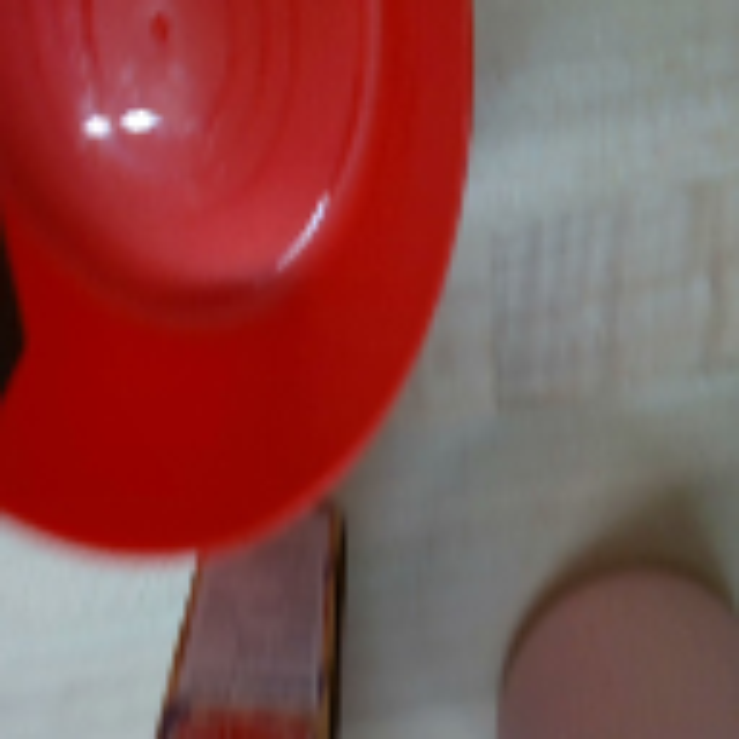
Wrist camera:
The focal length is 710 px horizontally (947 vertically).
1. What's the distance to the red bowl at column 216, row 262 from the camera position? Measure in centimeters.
The camera is 15.0 centimeters from the red bowl at column 216, row 262.
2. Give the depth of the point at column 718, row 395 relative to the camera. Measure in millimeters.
Estimated at 168 millimeters.
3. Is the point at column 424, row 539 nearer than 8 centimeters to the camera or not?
No
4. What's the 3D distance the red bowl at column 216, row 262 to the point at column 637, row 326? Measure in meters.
I'd say 0.094 meters.
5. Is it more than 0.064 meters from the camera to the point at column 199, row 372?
Yes
